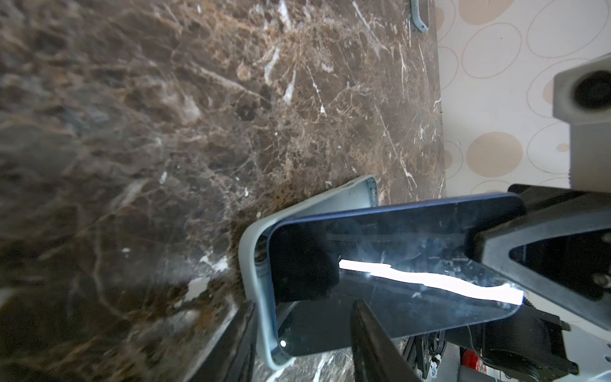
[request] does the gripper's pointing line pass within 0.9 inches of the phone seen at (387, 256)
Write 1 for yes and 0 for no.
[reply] 0
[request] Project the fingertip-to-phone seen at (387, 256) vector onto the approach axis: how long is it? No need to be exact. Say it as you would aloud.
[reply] one inch
